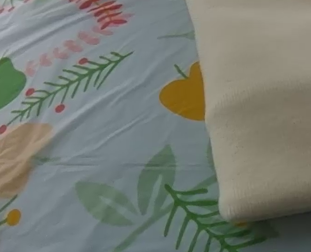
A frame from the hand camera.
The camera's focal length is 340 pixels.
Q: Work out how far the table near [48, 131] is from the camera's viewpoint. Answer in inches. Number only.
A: 11.8
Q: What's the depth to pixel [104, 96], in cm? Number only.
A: 31.0
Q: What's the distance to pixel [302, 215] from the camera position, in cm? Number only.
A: 20.5
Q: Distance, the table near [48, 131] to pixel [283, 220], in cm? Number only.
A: 21.0
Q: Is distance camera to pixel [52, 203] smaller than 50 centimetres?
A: yes
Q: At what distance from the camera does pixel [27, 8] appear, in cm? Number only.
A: 44.5
